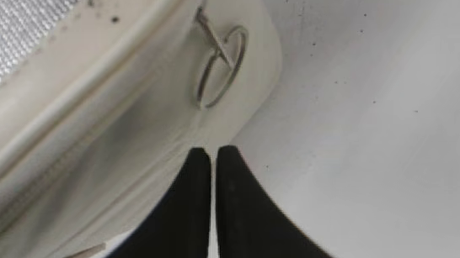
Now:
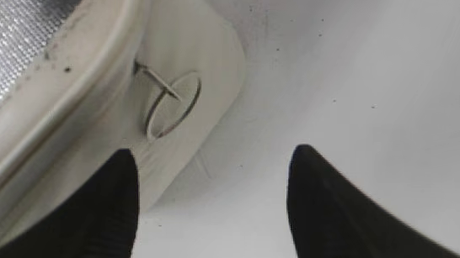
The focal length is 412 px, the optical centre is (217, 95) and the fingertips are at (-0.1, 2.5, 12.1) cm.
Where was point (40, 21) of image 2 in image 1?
out of view
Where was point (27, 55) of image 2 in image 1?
[58, 9]
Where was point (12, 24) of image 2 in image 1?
out of view
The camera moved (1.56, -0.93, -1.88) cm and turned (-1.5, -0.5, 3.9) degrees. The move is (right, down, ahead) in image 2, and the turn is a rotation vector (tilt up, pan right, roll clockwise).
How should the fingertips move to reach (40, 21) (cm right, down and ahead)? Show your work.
Match in image 1: out of view, so can't triangulate
Estimated depth ≈ 10.4 cm
Right of the camera = (x - centre x) · depth / focal length = (40 - 217) · 10.4 / 412 = -4.5 cm
Down from the camera = (y - centre y) · depth / focal length = (21 - 95) · 10.4 / 412 = -1.9 cm
From the fingertips = (right, down, depth) - fingertips = (-4.5, -1.9, 10.4) - (-0.1, 2.5, 12.1) = (-4.4, -4.4, -1.7) cm
Between the fingers? no
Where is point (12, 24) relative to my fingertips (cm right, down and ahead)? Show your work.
Match in image 1: out of view, so can't triangulate
Estimated depth ≈ 10.7 cm
Right of the camera = (x - centre x) · depth / focal length = (12 - 217) · 10.7 / 412 = -5.3 cm
Down from the camera = (y - centre y) · depth / focal length = (24 - 95) · 10.7 / 412 = -1.8 cm
From the fingertips = (right, down, depth) - fingertips = (-5.3, -1.8, 10.7) - (-0.1, 2.5, 12.1) = (-5.2, -4.3, -1.4) cm
Between the fingers? no
